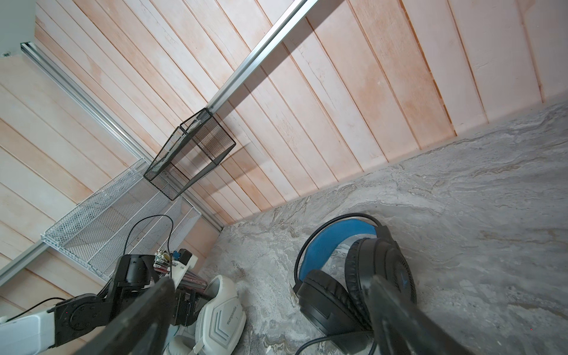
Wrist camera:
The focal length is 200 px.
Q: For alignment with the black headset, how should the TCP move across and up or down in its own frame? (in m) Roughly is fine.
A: 0.08m right; 0.15m down
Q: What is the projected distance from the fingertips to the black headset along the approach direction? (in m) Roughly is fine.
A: approximately 0.08m
